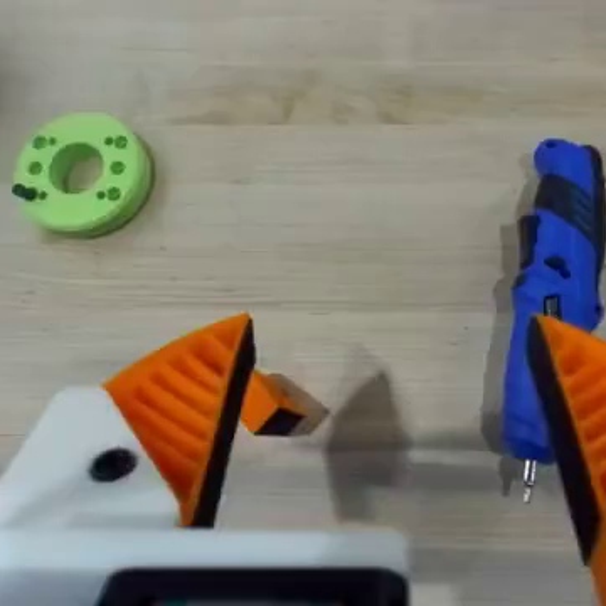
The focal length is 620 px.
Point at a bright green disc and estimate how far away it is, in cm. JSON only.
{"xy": [85, 212], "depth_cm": 40.8}
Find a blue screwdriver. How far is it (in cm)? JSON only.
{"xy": [564, 226], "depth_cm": 37.6}
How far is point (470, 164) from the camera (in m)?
0.428
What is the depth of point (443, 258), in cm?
41.3
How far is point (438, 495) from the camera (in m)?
0.377
